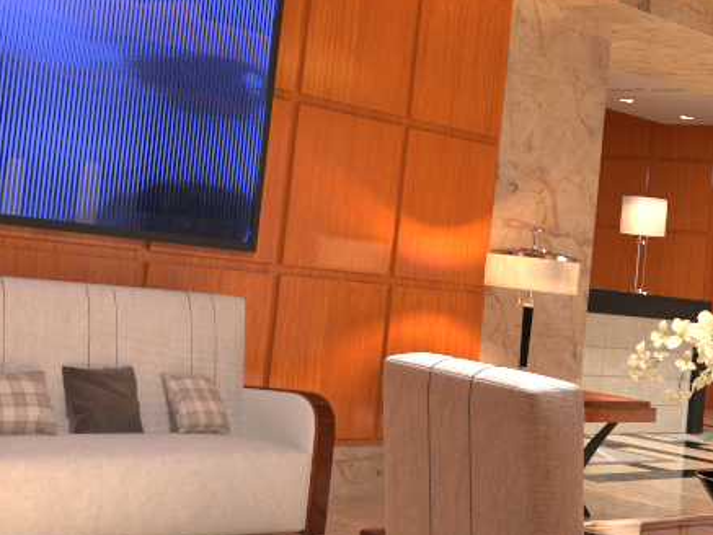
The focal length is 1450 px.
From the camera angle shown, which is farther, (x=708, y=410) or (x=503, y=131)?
(x=708, y=410)

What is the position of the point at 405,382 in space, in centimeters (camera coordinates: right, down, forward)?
(10, 23, 301)

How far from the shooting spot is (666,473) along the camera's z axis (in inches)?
384

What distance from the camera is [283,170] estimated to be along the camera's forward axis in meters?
6.66

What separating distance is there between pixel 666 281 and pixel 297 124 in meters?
10.2

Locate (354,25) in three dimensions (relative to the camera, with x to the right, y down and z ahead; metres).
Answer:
(-0.01, -1.17, 6.94)

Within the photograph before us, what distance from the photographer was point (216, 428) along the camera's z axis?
19.0 feet

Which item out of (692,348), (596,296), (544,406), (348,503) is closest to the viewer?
(544,406)

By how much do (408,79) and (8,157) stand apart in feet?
8.14

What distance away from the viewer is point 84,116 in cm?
572

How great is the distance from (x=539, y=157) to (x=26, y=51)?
3.59m

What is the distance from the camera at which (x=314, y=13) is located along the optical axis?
6.72 m

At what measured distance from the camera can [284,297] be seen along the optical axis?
265 inches

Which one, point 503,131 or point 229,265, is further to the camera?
point 503,131

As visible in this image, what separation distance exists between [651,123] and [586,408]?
390 inches

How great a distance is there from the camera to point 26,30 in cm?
548

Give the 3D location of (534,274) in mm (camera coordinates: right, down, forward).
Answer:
(838, 28, 6946)

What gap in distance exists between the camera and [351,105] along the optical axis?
698 cm

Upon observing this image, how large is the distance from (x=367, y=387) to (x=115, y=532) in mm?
2281

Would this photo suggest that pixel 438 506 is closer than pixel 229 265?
Yes

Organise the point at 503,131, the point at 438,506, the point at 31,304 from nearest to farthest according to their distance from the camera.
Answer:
the point at 438,506
the point at 31,304
the point at 503,131

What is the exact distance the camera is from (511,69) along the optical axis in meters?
7.97

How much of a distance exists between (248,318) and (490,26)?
2.26 meters
